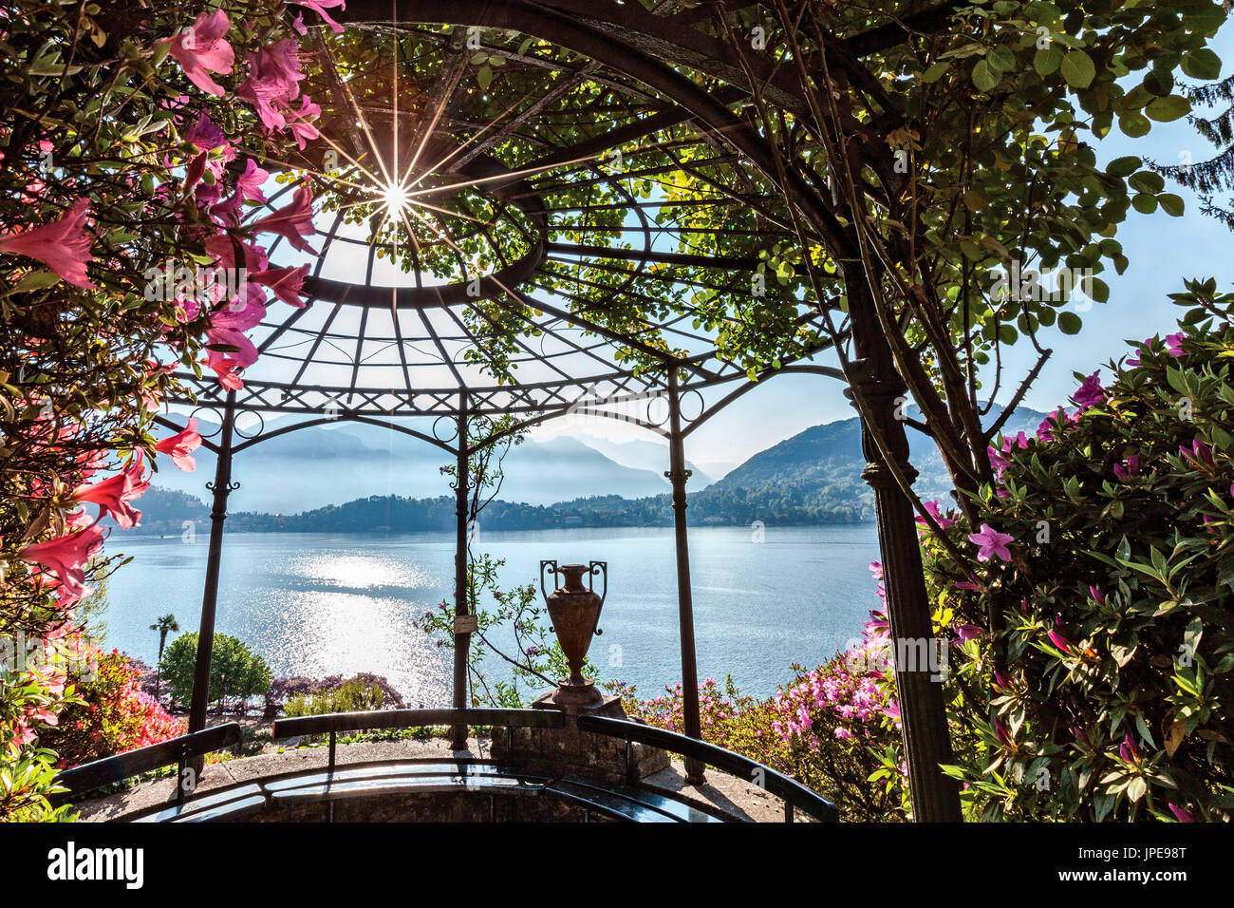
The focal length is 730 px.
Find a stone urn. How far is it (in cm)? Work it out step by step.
Position in the image: (575, 624)
Endpoints: (572, 565), (576, 705)
Size in pixels = sqrt((576 - 572)**2 + (705 - 565)**2) = 140 px
True size ~ 80.2 cm
Distance from the camera = focal length * true size / size in pixels = 730 * 80.2 / 140 = 418.2 cm
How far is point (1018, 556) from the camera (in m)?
1.492
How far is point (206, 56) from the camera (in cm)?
105.2
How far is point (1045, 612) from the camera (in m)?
1.473
